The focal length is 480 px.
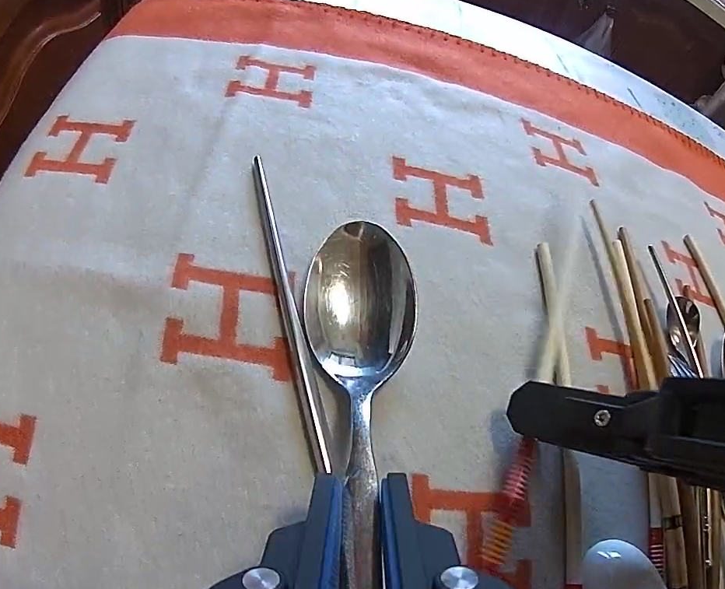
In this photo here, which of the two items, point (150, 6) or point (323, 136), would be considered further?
point (150, 6)

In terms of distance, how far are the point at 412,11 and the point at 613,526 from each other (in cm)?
38.0

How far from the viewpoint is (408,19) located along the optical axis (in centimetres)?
33.2

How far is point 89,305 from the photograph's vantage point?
6.08 inches

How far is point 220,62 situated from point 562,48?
324mm

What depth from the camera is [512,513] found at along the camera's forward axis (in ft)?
0.491

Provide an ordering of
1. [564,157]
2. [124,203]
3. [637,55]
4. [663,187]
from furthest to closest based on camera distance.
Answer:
[637,55] → [663,187] → [564,157] → [124,203]

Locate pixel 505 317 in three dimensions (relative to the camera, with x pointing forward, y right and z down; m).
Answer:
(0.193, 0.059, 0.008)

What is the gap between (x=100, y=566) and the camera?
11.1cm

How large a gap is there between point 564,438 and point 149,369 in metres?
0.140

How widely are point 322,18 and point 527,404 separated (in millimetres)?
283

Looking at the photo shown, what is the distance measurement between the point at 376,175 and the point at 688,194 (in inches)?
10.17

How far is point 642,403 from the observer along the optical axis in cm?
11.9

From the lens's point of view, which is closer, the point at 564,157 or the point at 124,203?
the point at 124,203

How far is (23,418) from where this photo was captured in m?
0.128

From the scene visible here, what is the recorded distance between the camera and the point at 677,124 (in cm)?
39.0

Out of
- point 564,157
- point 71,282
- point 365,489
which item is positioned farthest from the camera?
point 564,157

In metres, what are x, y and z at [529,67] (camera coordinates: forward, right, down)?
(0.329, 0.128, -0.181)

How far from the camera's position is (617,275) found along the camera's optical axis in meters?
0.226

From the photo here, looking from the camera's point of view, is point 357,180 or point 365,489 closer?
point 365,489

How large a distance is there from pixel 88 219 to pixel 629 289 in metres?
0.255

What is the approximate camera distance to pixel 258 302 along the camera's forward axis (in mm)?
171

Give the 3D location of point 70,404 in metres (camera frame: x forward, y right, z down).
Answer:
(0.135, -0.097, 0.034)
